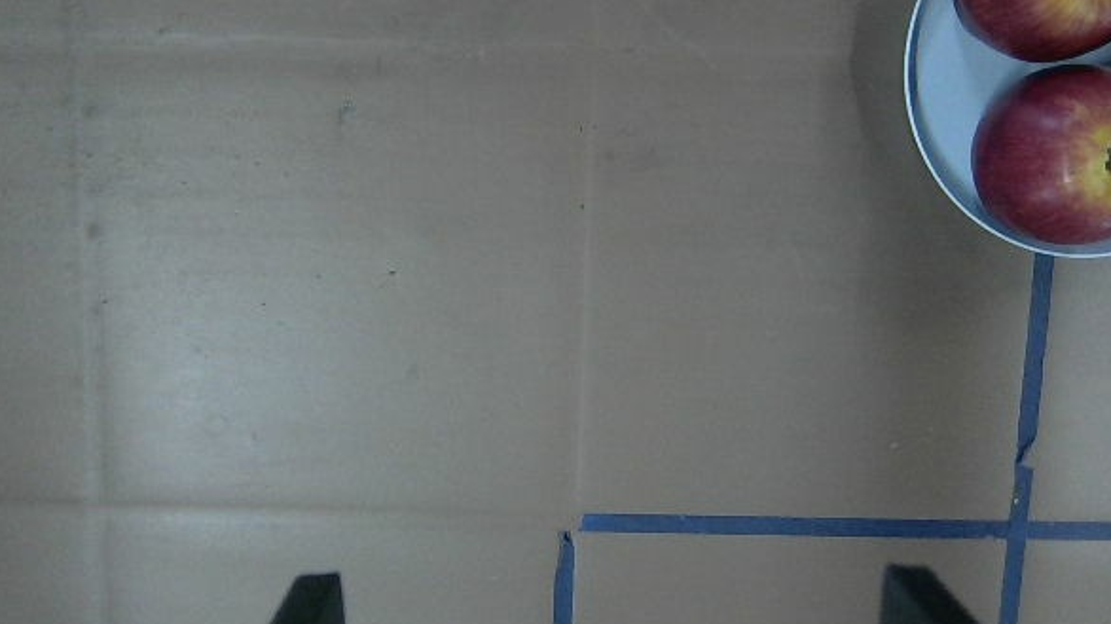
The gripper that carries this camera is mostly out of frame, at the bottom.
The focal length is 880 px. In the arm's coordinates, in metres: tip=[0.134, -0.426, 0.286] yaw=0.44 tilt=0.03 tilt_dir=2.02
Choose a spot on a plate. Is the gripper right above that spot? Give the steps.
Plate: at (952, 73)
Spot straight below the gripper: (569, 354)
Gap right in the picture ≈ 0.187 m
Gap up in the picture ≈ 0.136 m
Picture right, in the arm's axes = (cos(yaw), sin(yaw)) = (cos(0.44), sin(0.44)) = (0.905, 0.426)
Picture up, in the arm's axes = (-sin(yaw), cos(yaw)) = (-0.426, 0.905)
Move = gap right × picture right + gap up × picture up = 0.187 × (0.905, 0.426) + 0.136 × (-0.426, 0.905) = (0.111, 0.203) m
Target = tip + move = (0.134, -0.426) + (0.111, 0.203) = (0.245, -0.223) m
Length of the move = √(0.111² + 0.203²) = 0.231 m
Lined up (within 0.02 m)? 0.231 ≥ 0.02, so no
